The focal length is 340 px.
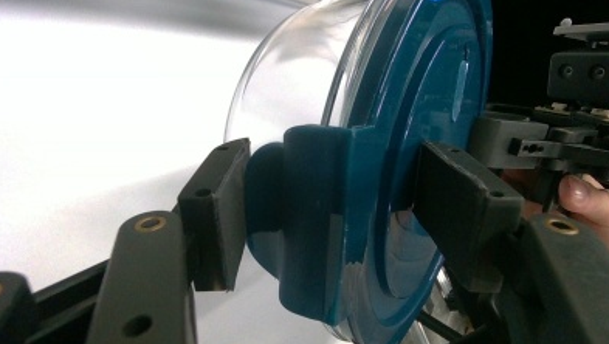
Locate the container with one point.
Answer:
[295,73]

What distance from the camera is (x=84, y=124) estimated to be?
163 mm

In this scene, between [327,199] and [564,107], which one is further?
[564,107]

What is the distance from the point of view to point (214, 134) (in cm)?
21.6

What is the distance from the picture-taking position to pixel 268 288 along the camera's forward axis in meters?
0.204

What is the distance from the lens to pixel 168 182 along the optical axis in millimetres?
183

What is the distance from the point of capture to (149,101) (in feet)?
0.629

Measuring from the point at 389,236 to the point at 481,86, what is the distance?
108 mm

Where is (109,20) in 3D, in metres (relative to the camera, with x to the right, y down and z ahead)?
(-0.109, -0.085, 0.191)

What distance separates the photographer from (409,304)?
0.159m

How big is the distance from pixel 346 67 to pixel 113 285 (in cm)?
7.6

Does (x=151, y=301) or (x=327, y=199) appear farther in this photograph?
(x=327, y=199)

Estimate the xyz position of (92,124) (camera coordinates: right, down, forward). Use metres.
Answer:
(-0.103, -0.023, 0.166)

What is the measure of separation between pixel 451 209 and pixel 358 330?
0.169ft

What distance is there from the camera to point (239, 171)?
3.79 inches

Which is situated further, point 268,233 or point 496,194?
point 268,233

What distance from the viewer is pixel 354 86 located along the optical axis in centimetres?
9.2

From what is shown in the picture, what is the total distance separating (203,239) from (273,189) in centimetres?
2.7
